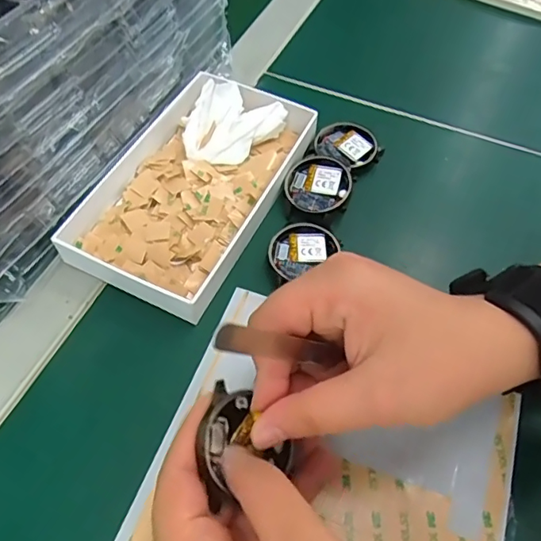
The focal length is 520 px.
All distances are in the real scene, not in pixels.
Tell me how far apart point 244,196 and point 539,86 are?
0.266m

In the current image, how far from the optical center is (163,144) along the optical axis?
0.377 meters

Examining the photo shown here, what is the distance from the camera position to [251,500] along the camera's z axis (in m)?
0.192

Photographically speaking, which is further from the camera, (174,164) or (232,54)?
(232,54)

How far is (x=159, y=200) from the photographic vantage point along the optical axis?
34.4cm

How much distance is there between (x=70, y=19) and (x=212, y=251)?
0.155 meters

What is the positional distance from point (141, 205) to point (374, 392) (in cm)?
21.3

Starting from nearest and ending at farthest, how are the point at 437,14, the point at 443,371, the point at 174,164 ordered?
the point at 443,371 < the point at 174,164 < the point at 437,14

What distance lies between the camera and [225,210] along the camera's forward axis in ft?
1.114

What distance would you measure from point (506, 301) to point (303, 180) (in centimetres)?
17.1

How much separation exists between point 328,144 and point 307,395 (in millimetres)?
221

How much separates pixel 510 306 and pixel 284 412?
10.7 centimetres

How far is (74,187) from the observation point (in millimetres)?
329

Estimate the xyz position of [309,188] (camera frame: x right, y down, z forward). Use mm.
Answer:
(27, -56, 354)

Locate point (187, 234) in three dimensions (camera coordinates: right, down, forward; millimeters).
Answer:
(-53, -23, 332)

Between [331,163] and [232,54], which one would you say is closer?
[331,163]

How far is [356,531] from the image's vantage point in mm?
248

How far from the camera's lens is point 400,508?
251 millimetres

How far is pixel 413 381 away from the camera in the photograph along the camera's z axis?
7.80 inches

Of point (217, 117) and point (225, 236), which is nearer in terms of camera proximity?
point (225, 236)

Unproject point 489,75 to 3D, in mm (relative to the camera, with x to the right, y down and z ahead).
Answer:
(181, -161, 428)

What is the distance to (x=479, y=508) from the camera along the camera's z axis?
250 mm

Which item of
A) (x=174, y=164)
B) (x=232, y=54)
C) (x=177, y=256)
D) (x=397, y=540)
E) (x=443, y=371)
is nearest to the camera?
(x=443, y=371)
